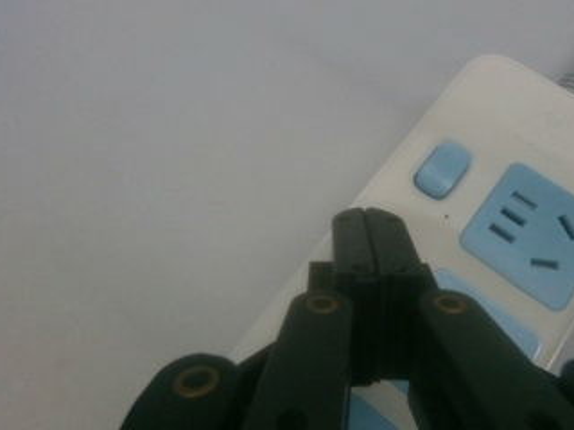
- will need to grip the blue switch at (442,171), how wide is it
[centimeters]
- Looks like 1.2cm.
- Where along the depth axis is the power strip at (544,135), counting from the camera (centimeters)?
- It's 12.4cm away.
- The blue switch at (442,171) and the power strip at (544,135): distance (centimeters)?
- That's roughly 3.7cm.
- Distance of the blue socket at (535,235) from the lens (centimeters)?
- Depth: 11.4cm.
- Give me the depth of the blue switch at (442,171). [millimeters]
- It's about 120mm away.
